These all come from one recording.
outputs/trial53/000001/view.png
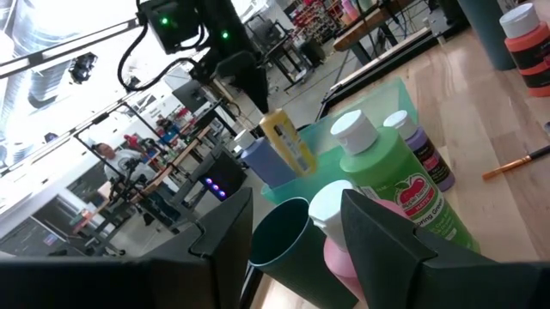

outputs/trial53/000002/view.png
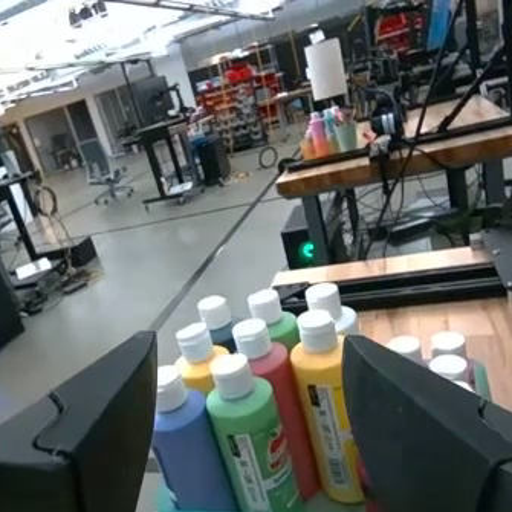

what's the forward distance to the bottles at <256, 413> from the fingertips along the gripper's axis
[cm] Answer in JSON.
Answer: {"answer_cm": 19.0}
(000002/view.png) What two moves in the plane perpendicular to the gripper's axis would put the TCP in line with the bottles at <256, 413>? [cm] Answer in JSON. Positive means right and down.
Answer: {"right_cm": 2.1, "down_cm": 14.6}
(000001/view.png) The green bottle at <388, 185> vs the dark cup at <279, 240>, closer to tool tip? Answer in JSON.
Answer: {"answer": "green bottle"}
